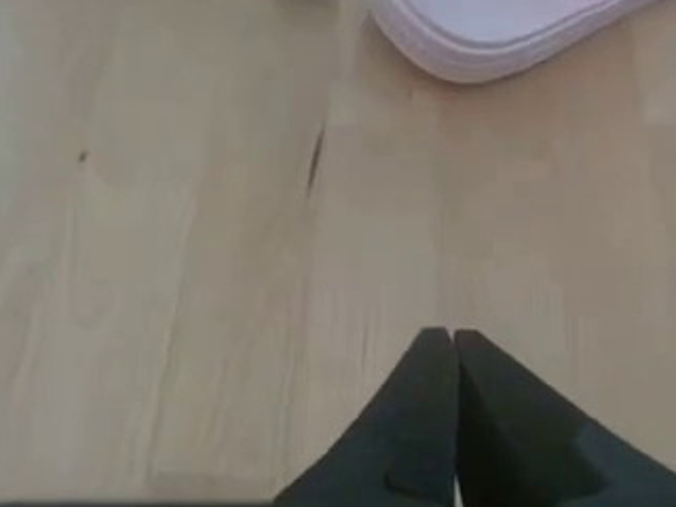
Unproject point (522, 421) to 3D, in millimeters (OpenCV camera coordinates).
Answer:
(20, 18, 73)

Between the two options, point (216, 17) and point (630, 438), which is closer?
point (630, 438)

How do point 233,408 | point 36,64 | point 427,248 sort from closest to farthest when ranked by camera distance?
point 233,408 → point 427,248 → point 36,64

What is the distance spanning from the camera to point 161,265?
0.254m

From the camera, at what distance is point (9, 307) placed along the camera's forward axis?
0.243m

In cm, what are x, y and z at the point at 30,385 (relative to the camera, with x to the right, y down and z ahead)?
(-10.0, 4.3, 23.2)

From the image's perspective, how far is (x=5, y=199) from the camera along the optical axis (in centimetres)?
26.2

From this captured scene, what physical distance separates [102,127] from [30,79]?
38 millimetres

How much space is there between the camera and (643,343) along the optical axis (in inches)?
9.86

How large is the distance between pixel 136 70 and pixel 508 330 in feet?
0.603

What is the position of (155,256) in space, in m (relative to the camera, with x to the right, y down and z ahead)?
(-0.065, 0.001, 0.255)

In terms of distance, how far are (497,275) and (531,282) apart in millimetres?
13

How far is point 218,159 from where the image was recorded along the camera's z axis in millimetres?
275

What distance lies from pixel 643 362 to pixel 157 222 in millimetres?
188

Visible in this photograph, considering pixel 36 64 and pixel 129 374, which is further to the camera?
pixel 36 64

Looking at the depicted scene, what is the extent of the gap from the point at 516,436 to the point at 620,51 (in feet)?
0.965

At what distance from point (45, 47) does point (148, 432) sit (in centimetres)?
16.9

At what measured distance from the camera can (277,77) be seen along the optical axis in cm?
29.5

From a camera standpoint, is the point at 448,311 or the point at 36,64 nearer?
the point at 448,311

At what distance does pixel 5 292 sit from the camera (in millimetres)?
246

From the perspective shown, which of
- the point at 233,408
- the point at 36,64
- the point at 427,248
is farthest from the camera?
the point at 36,64

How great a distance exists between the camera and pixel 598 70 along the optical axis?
0.309 m

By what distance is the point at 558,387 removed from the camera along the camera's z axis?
0.241 metres
